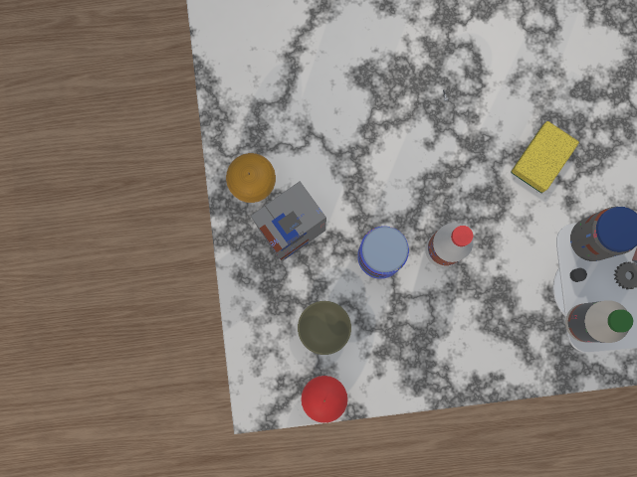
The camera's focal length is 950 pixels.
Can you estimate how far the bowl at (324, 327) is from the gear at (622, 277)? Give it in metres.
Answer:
0.49m
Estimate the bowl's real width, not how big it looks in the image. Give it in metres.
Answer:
0.09m
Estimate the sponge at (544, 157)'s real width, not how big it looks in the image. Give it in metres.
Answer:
0.07m
